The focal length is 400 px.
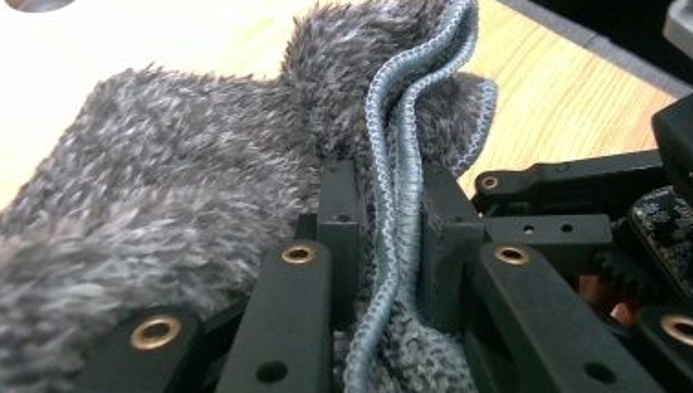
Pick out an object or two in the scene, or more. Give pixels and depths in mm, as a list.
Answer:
- grey fuzzy towel (178, 164): 117 mm

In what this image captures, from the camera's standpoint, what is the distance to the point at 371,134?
0.331 ft

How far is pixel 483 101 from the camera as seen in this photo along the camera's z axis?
0.124 metres

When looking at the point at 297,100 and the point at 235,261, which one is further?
the point at 297,100

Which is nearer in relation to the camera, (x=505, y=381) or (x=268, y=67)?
(x=505, y=381)

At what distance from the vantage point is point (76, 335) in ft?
0.232

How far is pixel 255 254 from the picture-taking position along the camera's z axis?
0.309ft

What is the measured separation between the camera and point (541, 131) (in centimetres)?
25.7

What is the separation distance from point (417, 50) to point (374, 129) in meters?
0.025

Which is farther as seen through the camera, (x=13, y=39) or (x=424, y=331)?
(x=13, y=39)

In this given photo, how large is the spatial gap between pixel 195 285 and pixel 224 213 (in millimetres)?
20

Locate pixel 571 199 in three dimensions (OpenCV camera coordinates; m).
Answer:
(0.071, 0.001, 0.123)

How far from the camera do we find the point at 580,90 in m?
0.278

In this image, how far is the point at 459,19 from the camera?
0.109 metres

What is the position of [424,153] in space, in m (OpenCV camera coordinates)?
(0.023, -0.012, 0.115)

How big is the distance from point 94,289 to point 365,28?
0.090m

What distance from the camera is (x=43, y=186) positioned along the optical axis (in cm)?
10.8

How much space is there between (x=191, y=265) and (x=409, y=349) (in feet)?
0.162
